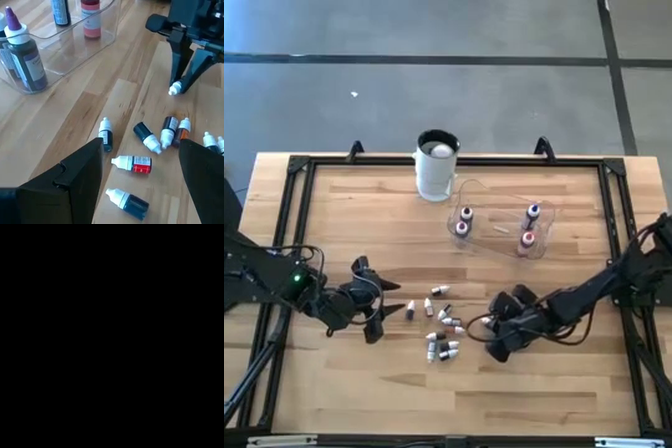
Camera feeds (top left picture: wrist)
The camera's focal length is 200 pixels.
1. I'm trying to aim at the red label near column 132, row 163 — tell me the sideways and up/down shift.
[1] 0.3 cm to the left, 8.4 cm up
[2] 0.3 cm to the left, 8.4 cm down
[2]
2. From the wrist camera view, how far is the loose bottles near column 144, row 140 from the fingertips?
[1] 15.9 cm
[2] 25.5 cm
[3] 6.2 cm
[4] 9.9 cm
[1]
3. Tell me whether the jaws would still fall short of the red label near column 132, row 163 once pushed 24 cm along their axis.
[1] No
[2] Yes
[1]
